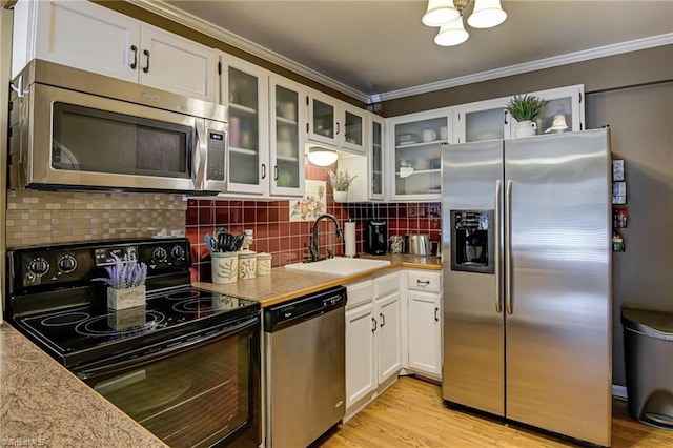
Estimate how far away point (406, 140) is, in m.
3.35
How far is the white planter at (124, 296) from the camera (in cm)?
158.4
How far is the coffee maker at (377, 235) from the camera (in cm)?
338.3
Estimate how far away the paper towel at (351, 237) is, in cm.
327.7
